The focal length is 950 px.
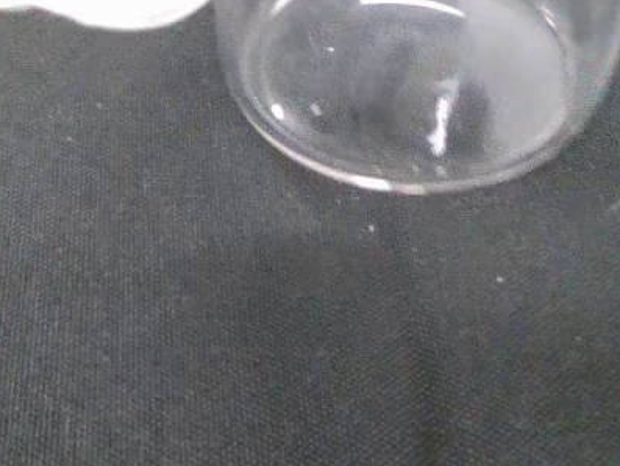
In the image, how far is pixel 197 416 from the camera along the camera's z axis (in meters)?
0.134

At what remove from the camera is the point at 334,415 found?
0.446 ft

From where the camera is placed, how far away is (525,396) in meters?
0.139

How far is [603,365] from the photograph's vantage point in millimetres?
143

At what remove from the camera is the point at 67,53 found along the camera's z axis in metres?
0.184

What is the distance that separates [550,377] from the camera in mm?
141

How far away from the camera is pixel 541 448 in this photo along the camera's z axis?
0.134 m

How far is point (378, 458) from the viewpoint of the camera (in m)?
0.131
